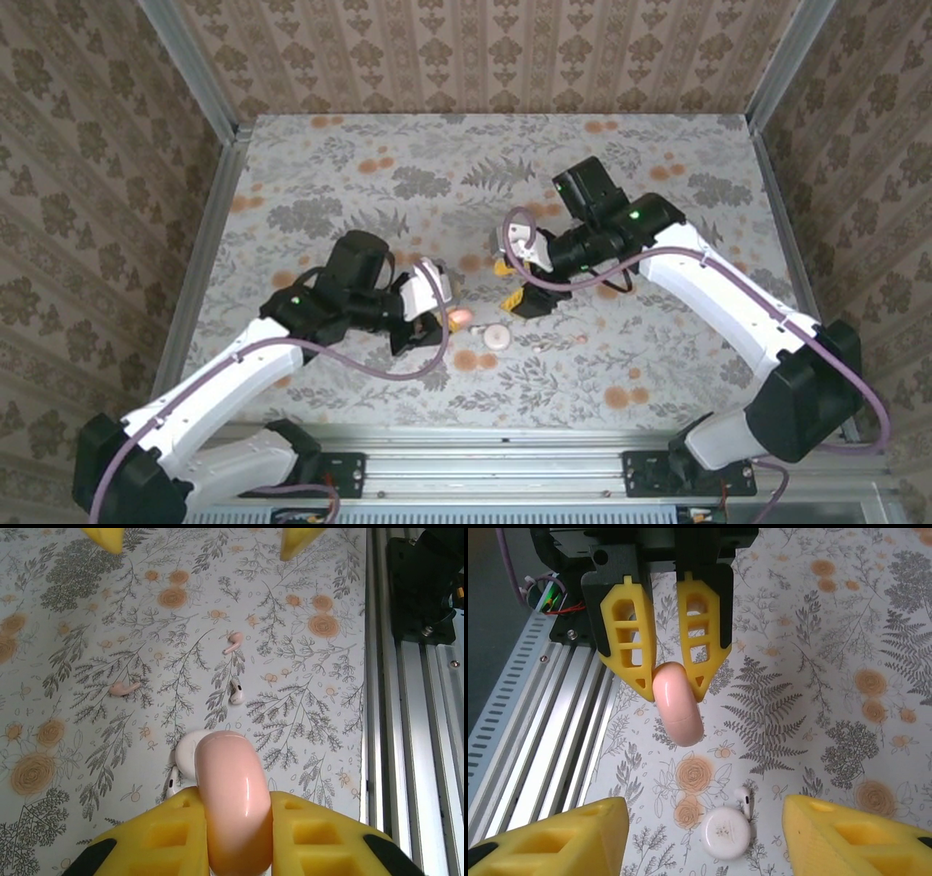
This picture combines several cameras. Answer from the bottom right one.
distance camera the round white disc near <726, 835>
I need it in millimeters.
Maybe 266 mm.
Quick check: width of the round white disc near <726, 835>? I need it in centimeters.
About 4.7 cm across.
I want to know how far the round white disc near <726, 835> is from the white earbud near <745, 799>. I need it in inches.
The distance is about 1.6 in.
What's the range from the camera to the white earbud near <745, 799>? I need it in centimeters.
Estimated at 28.9 cm.
